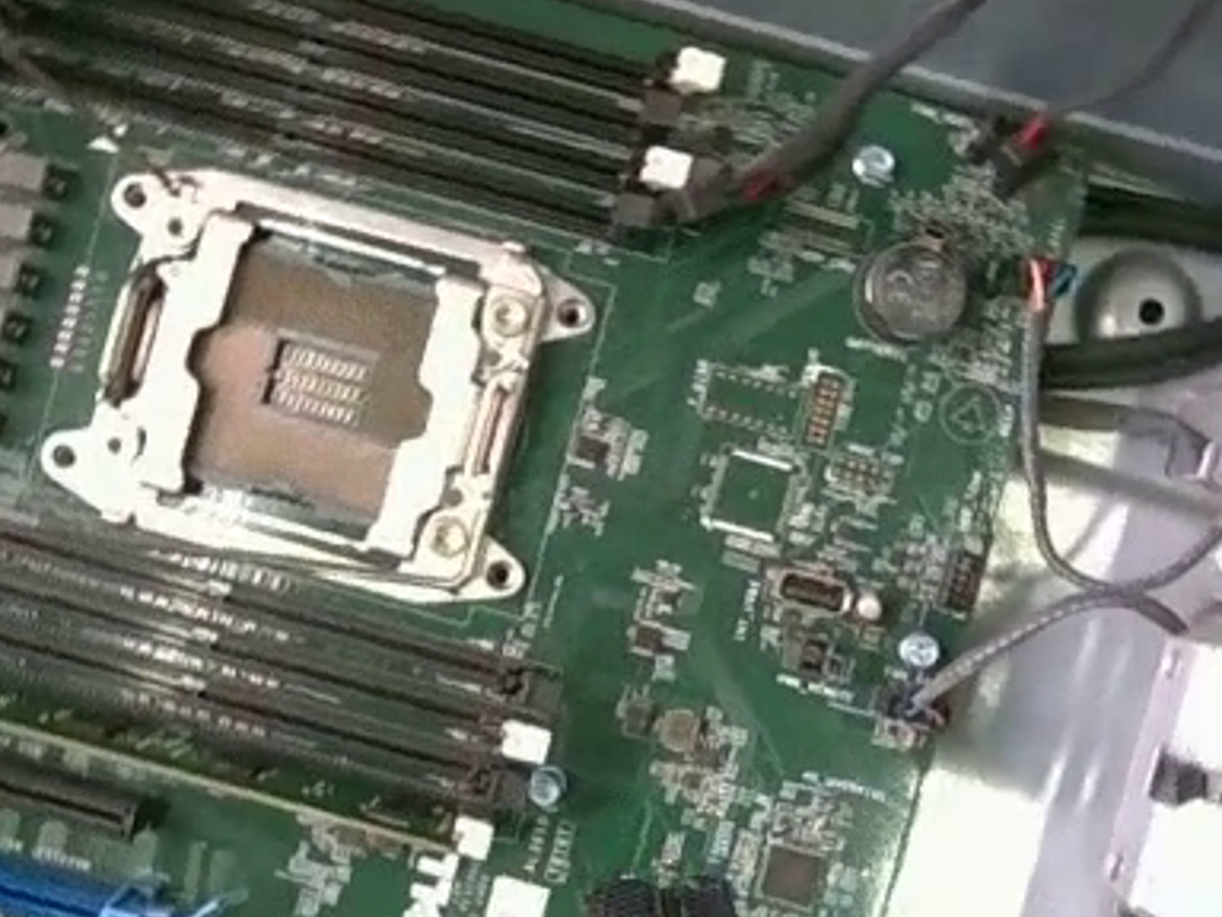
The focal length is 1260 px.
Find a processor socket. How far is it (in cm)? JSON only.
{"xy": [319, 358], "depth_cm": 25.9}
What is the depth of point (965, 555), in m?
0.258
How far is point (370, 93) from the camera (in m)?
0.257
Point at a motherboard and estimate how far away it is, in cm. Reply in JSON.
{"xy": [217, 533], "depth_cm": 25.9}
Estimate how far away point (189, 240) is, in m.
0.255
